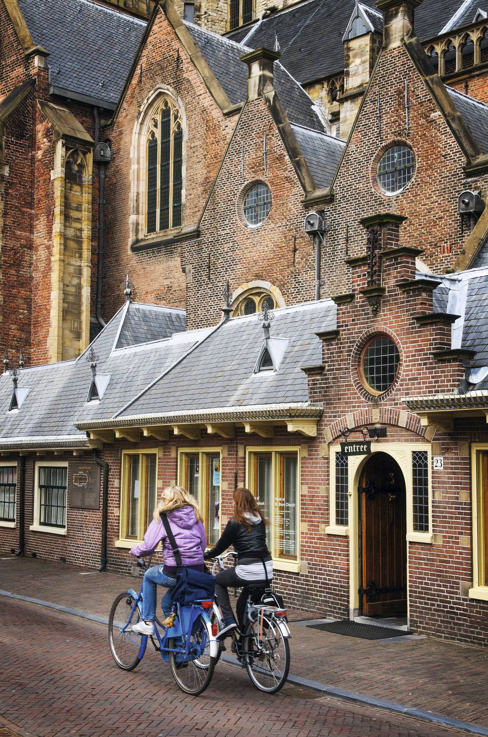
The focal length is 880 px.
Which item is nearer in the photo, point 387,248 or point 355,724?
point 355,724

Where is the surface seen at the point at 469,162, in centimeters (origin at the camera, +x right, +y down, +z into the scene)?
(447, -409, 1745)

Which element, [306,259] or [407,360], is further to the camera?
[306,259]

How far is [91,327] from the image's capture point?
1178 inches

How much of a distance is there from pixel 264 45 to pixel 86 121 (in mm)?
9107

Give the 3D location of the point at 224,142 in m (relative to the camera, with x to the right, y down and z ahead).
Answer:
(-0.57, -6.54, 25.52)

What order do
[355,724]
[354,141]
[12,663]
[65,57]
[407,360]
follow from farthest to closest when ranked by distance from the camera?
[65,57], [354,141], [407,360], [12,663], [355,724]

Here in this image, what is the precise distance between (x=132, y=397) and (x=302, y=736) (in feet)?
36.2

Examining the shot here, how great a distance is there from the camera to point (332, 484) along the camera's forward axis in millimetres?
12445

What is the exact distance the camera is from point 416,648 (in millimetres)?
10211

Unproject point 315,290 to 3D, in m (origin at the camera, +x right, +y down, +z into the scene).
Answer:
(1.66, -1.82, 20.45)

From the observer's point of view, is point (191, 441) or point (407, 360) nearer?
point (407, 360)

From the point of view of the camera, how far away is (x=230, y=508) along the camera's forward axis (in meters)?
14.3

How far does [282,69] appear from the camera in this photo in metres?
30.0

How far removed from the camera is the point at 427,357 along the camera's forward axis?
36.4 feet

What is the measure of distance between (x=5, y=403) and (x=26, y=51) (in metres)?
14.6

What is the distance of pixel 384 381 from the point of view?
1184 centimetres

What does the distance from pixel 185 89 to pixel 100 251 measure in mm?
6403

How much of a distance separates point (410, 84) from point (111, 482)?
10.4 m

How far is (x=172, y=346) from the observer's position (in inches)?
711

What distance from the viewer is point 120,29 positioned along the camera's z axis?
3612 cm

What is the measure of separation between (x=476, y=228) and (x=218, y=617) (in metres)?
10.9

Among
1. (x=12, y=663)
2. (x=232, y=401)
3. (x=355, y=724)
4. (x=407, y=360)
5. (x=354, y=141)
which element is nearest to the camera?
(x=355, y=724)
